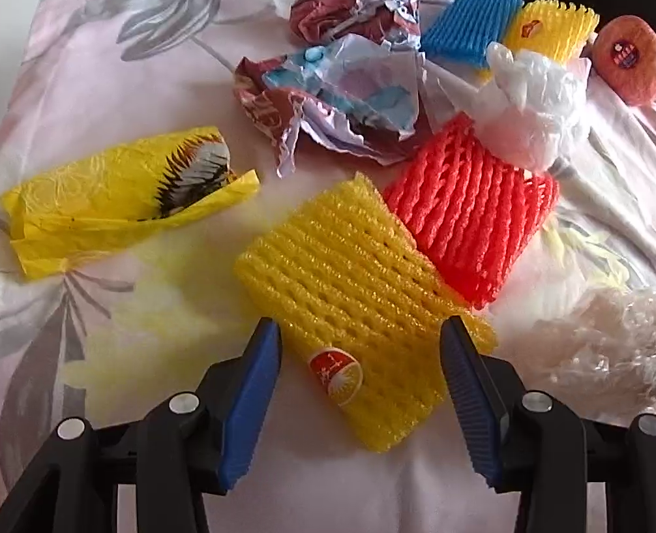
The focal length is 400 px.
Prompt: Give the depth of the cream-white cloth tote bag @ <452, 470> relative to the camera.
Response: I can't see the cream-white cloth tote bag here.

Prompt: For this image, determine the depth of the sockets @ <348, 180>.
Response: I can't tell, because I don't see any sockets.

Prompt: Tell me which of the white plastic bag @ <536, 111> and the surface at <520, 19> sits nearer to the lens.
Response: the white plastic bag @ <536, 111>

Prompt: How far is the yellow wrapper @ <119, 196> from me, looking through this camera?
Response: 5 in

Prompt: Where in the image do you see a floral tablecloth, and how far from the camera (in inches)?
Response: <106, 59>, 7 in

